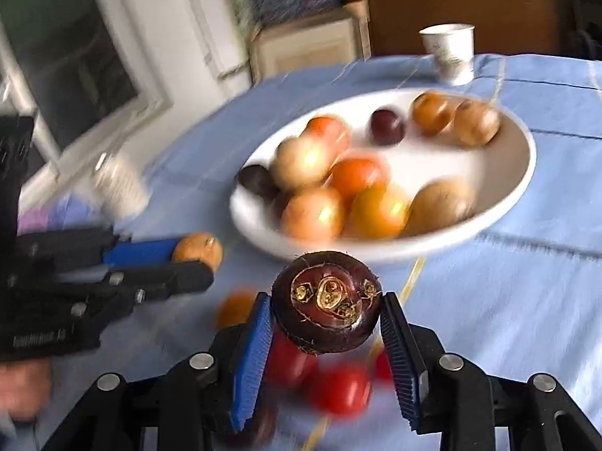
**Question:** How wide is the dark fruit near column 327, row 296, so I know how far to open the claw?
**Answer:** Approximately 3.9 centimeters.

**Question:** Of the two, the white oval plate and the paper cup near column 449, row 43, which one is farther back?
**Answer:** The paper cup is deeper.

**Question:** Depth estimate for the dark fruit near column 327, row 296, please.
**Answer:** Looks like 11.0 centimeters.

